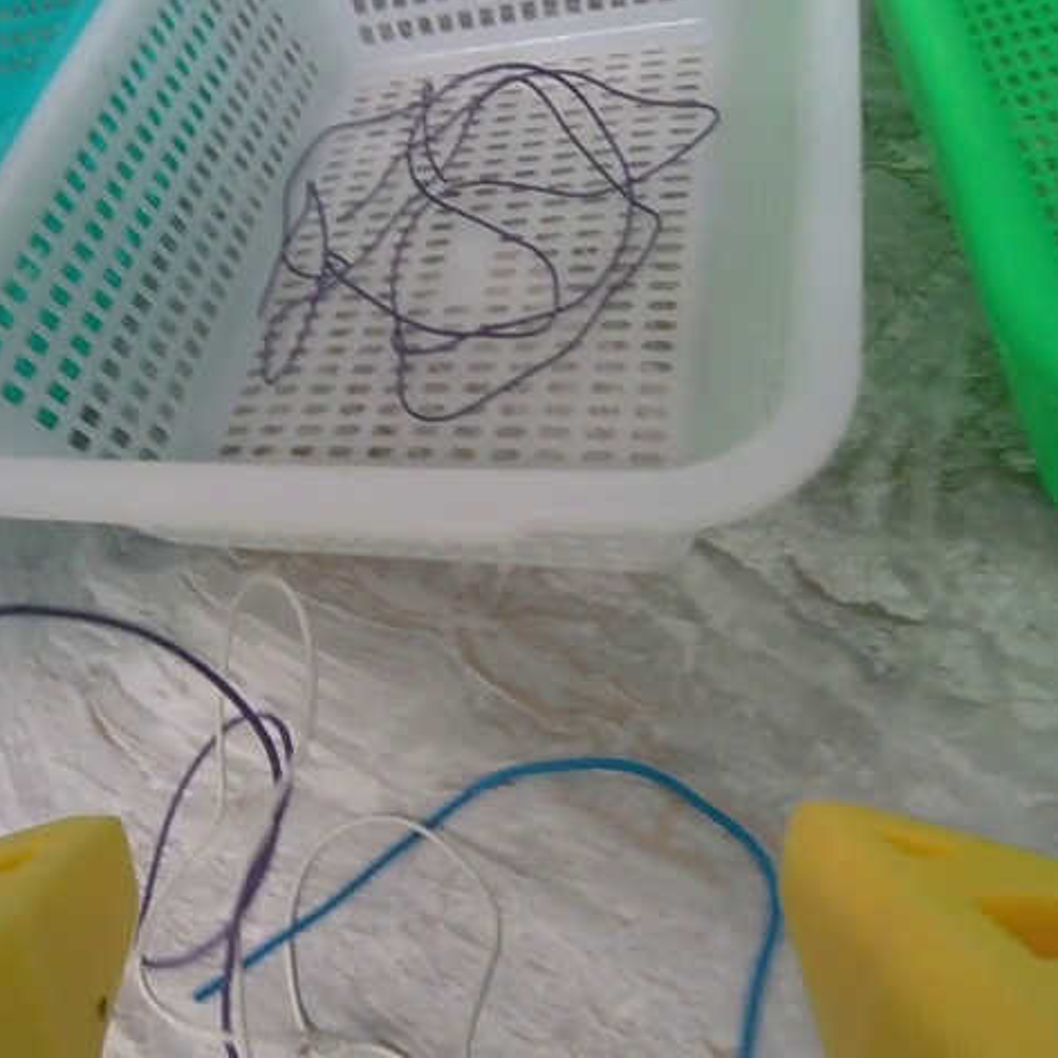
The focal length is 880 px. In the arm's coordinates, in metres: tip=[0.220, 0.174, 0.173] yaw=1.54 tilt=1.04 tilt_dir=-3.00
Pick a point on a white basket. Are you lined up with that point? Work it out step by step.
White basket: pixel (803, 411)
Going straight down, the gripper lands at: (633, 985)
Gap right in the picture ≈ 0.056 m
Gap up in the picture ≈ 0.087 m
Picture right, in the arm's axes = (cos(yaw), sin(yaw)) = (cos(1.54), sin(1.54)) = (0.031, 1.000)
Picture up, in the arm's axes = (-sin(yaw), cos(yaw)) = (-1.000, 0.031)
Move = gap right × picture right + gap up × picture up = 0.056 × (0.031, 1.000) + 0.087 × (-1.000, 0.031) = (-0.085, 0.059) m
New position = tip + move = (0.220, 0.174) + (-0.085, 0.059) = (0.135, 0.233) m
Length of the move = √((-0.085)² + 0.059²) = 0.103 m
Lined up (within 0.02 m)? 0.103 ≥ 0.02, so no
